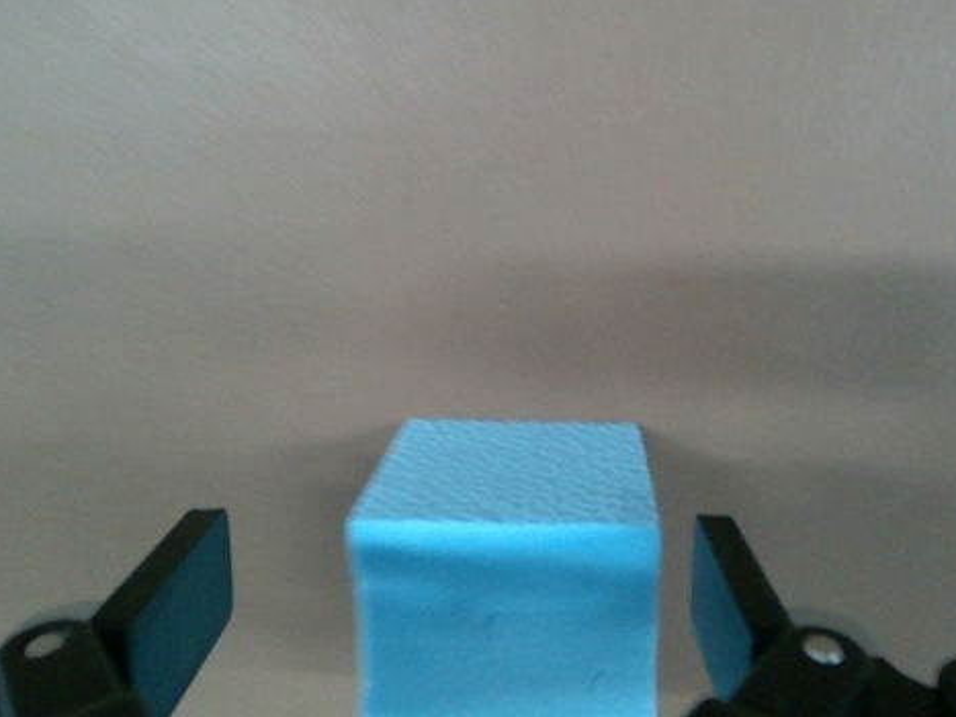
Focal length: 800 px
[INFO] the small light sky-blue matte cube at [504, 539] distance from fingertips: 0.019m
